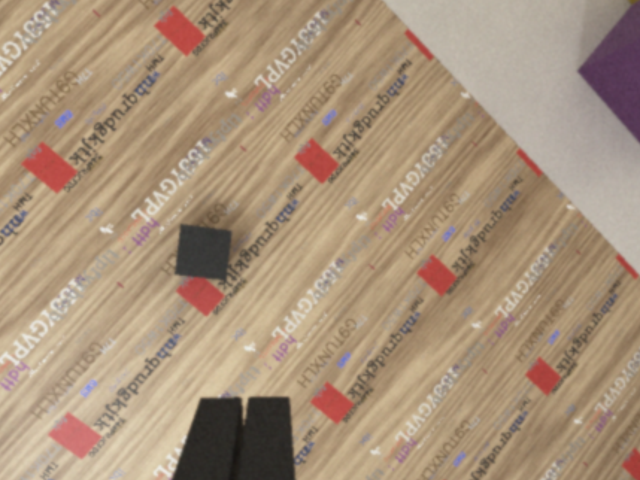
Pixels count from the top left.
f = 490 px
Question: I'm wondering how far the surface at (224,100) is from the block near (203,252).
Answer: 0.14 meters

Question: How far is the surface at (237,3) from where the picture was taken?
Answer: 0.43 meters

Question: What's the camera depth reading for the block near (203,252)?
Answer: 0.38 meters

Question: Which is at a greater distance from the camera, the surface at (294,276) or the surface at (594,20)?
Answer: the surface at (594,20)

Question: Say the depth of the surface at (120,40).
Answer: 0.41 meters

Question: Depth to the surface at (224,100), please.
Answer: 0.42 meters

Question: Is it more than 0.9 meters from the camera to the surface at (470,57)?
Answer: yes

